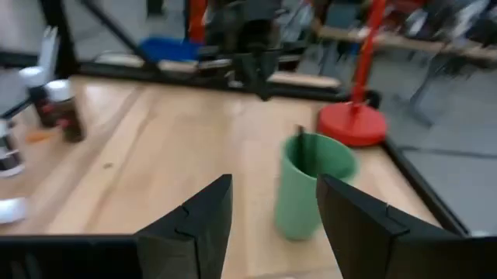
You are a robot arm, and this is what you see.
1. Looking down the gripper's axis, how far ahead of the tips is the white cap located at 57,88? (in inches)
roughly 10.9 inches
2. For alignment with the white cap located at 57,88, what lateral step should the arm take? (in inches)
11.7 inches left
